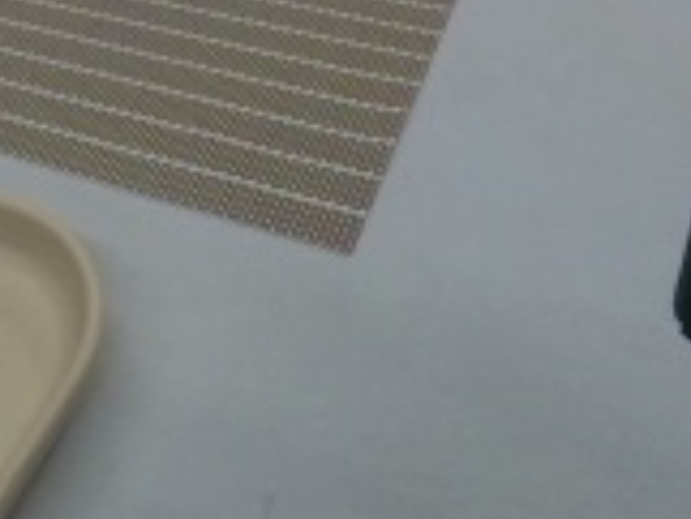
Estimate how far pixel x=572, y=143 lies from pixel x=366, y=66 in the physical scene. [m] 0.056 meters
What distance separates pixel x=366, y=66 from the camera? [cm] 25.7 centimeters
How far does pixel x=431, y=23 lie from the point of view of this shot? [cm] 27.3 centimeters
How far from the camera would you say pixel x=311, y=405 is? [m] 0.185 meters
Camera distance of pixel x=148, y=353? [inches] 7.4 inches
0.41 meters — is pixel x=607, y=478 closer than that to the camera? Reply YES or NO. YES
